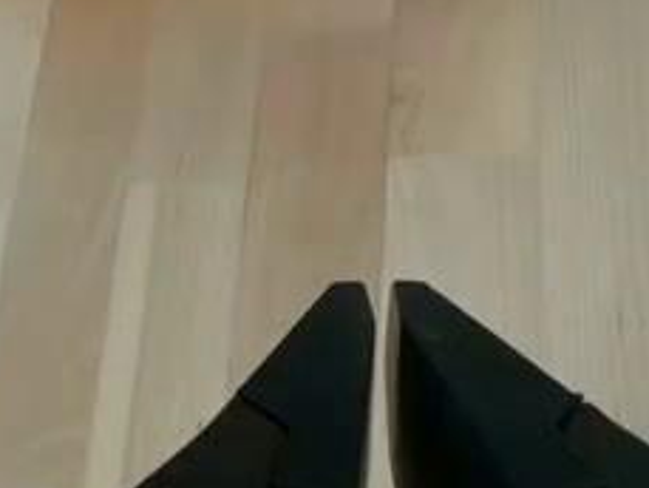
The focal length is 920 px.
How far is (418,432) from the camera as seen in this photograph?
0.091 meters

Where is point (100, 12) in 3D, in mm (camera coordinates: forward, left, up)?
(345, 86, 89)

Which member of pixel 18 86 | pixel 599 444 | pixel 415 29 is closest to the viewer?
pixel 599 444

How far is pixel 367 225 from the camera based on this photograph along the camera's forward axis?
0.939 ft

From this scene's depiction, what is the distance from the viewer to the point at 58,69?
343 mm

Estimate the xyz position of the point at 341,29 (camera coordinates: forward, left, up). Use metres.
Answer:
(0.309, -0.006, 0.073)

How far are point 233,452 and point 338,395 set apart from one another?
12 mm

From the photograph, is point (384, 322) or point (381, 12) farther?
point (381, 12)

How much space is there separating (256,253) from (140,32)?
0.336 ft

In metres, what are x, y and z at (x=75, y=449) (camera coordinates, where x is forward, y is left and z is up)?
(0.297, 0.080, -0.065)

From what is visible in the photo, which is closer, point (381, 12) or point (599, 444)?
point (599, 444)

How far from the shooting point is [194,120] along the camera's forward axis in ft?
1.043

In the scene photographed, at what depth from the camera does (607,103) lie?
0.895 feet

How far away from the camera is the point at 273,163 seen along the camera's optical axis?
0.303 metres

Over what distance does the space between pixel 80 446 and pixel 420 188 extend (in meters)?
0.136

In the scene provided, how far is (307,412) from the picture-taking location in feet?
0.238

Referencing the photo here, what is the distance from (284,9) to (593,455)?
0.272 meters

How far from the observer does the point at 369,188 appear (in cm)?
28.9

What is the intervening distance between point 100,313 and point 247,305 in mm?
53

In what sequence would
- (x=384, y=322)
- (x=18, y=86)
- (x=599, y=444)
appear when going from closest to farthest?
1. (x=599, y=444)
2. (x=384, y=322)
3. (x=18, y=86)

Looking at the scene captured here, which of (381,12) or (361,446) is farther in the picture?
(381,12)

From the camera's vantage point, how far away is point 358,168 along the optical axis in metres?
0.293

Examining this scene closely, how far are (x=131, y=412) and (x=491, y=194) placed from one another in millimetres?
132
